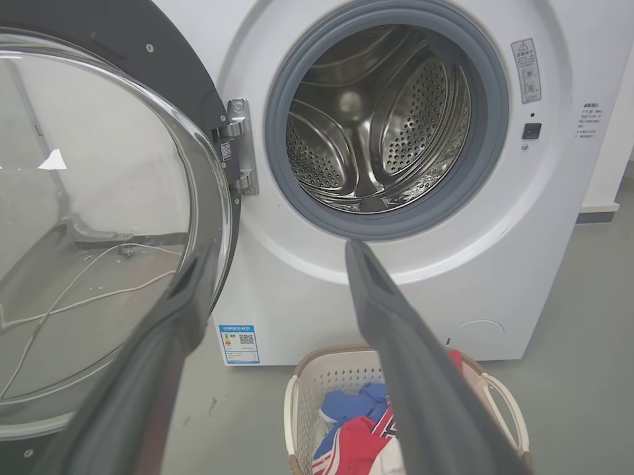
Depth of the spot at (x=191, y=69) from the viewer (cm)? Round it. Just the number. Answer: 33
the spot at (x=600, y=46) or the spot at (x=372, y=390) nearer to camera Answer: spot at (x=600, y=46)
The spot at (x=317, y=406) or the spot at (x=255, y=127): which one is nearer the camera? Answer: spot at (x=255, y=127)
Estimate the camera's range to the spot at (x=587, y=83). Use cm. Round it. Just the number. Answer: 41
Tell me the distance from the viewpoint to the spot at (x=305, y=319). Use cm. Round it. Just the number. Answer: 61
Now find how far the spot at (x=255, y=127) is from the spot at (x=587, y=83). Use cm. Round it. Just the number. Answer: 44
